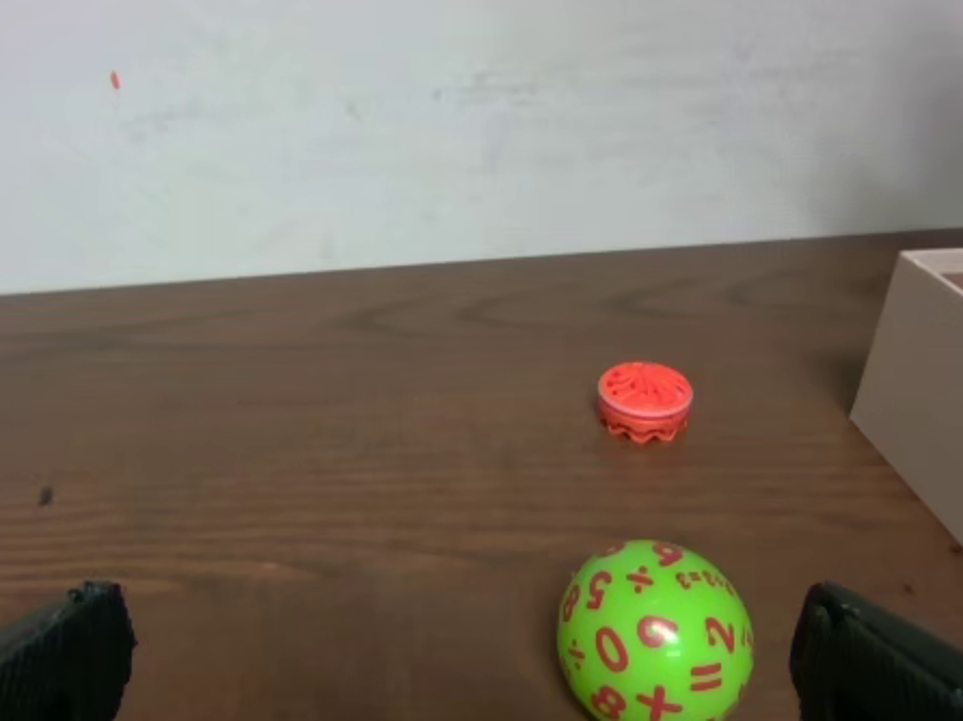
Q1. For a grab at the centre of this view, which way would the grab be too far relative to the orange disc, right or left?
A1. left

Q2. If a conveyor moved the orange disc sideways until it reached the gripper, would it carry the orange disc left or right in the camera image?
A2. left

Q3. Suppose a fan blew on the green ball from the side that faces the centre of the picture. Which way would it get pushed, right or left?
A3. right

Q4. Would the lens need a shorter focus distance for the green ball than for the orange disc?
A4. yes

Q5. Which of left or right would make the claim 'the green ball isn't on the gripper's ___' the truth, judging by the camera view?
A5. left

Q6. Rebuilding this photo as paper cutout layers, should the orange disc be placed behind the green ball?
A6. yes

